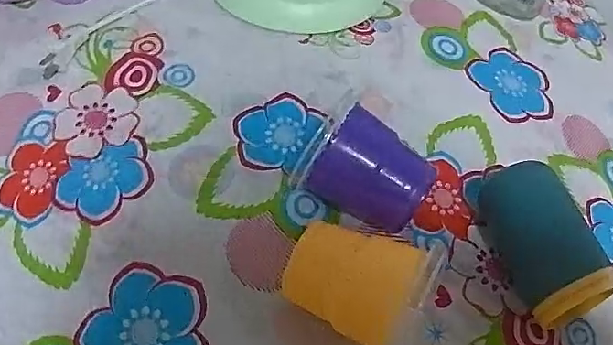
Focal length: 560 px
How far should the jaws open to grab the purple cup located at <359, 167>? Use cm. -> Around 7.7 centimeters, I'd say.
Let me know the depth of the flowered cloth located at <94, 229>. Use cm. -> The camera is 37.1 centimeters from the flowered cloth located at <94, 229>.
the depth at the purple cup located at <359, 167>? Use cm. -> Roughly 34.7 centimeters.
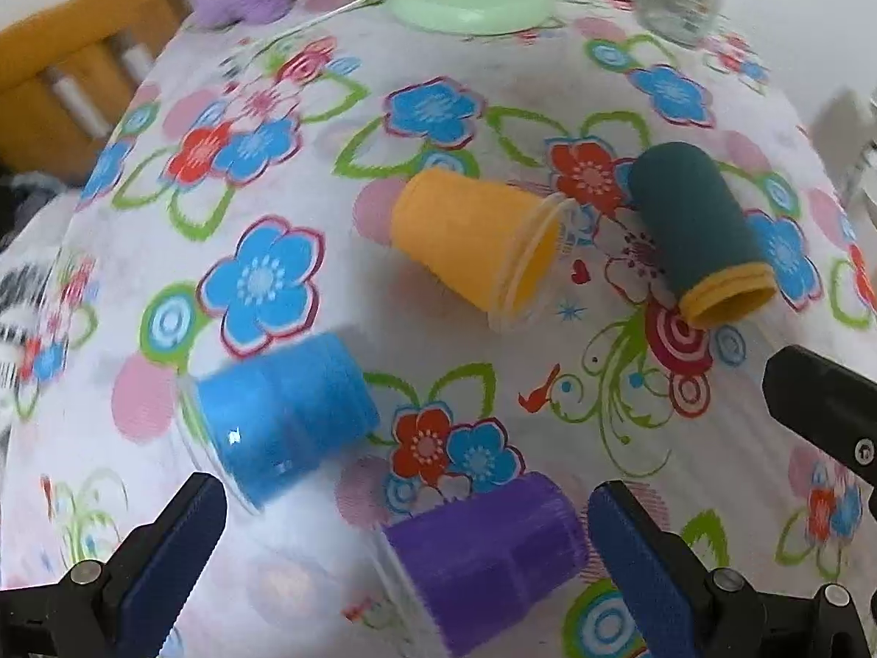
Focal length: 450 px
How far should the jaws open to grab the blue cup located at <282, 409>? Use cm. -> Around 7.1 centimeters, I'd say.
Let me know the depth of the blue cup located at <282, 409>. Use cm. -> The camera is 18.3 centimeters from the blue cup located at <282, 409>.
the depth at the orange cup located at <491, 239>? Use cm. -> Roughly 19.1 centimeters.
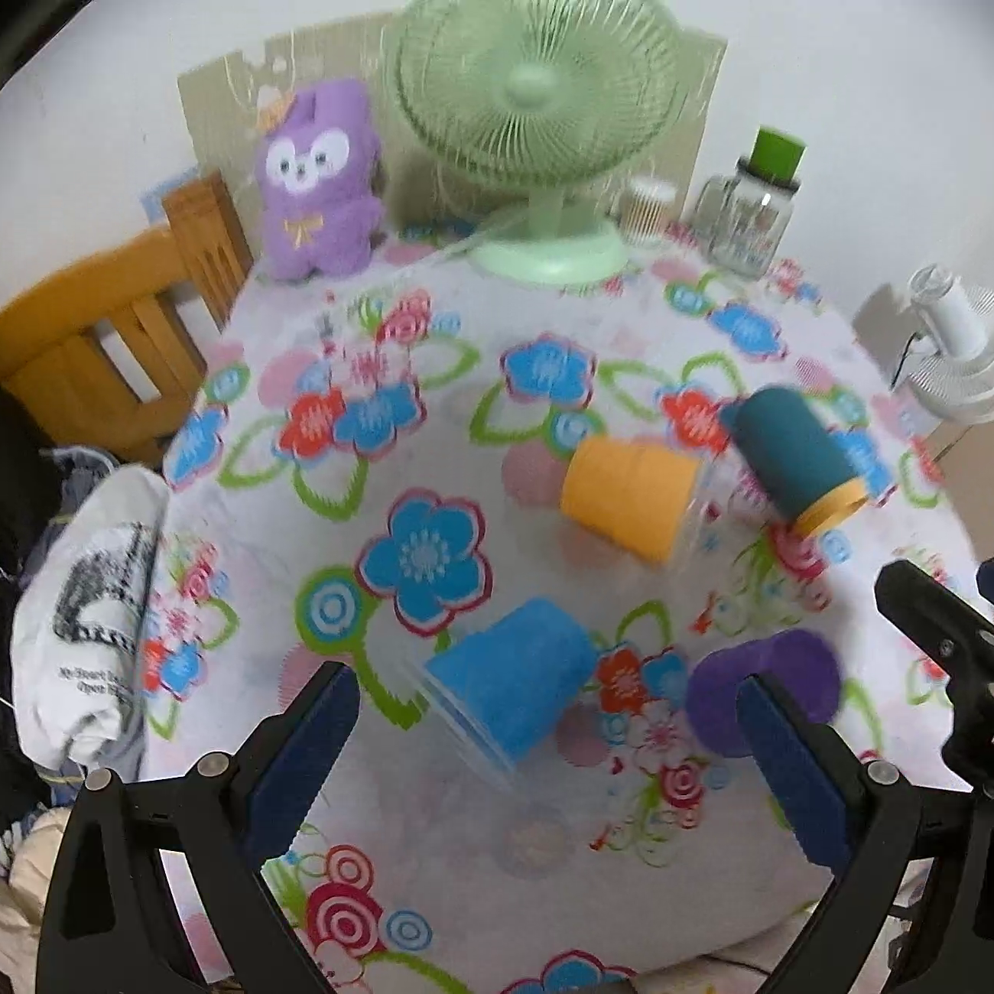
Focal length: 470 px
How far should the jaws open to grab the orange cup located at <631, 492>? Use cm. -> Around 7.1 centimeters, I'd say.
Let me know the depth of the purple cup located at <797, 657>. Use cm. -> The camera is 19.3 centimeters from the purple cup located at <797, 657>.
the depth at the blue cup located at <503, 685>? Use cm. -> Roughly 19.7 centimeters.
